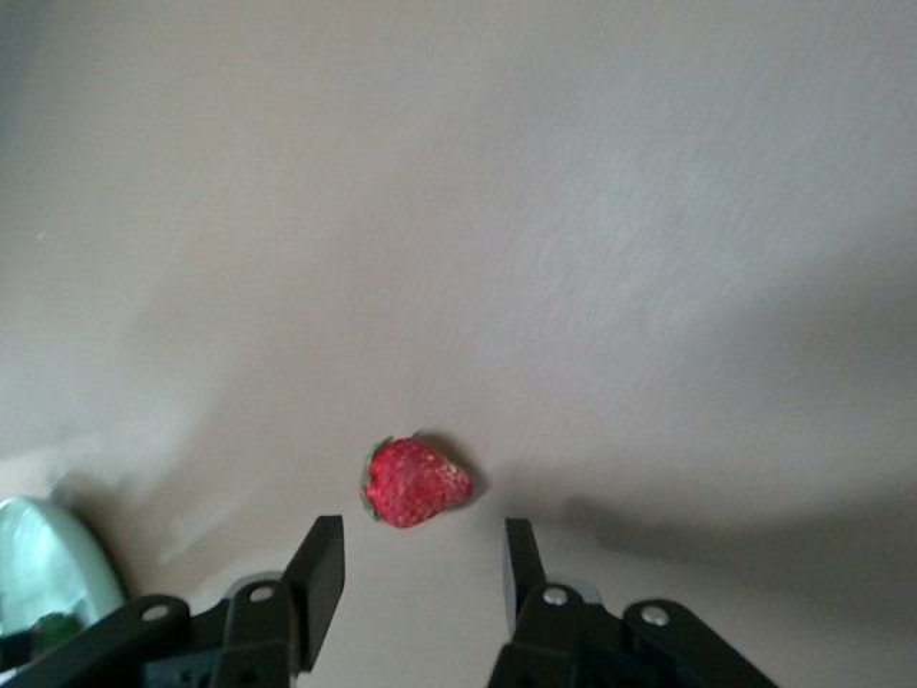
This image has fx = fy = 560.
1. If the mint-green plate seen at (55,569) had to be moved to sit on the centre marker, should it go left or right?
right
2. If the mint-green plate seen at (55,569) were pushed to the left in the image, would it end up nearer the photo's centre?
no
